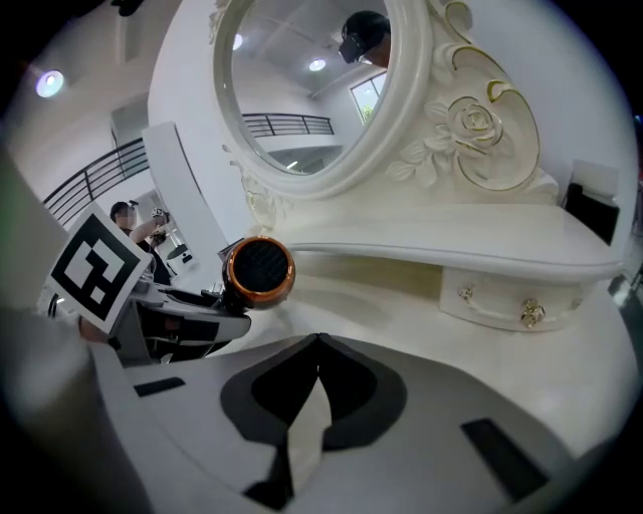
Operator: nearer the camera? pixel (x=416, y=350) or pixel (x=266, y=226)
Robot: pixel (x=416, y=350)
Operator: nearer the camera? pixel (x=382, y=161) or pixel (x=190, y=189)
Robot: pixel (x=382, y=161)
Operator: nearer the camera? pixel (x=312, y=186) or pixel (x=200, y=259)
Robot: pixel (x=312, y=186)
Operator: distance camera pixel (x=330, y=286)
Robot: approximately 10.5 inches
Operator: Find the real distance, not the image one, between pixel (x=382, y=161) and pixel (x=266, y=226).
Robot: approximately 15.4 inches
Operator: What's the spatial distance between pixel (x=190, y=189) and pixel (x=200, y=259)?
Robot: approximately 19.4 inches
